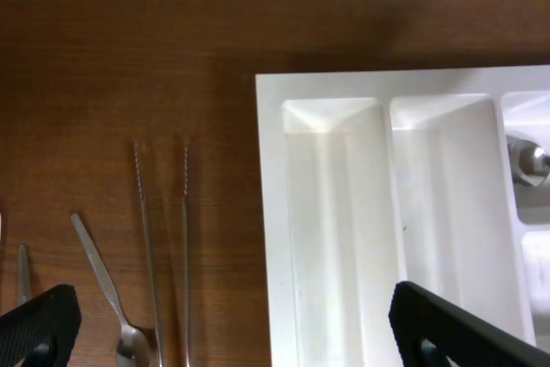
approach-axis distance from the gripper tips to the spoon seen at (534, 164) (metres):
0.173
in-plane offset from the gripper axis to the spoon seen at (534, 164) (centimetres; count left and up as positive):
-23.9, -2.9
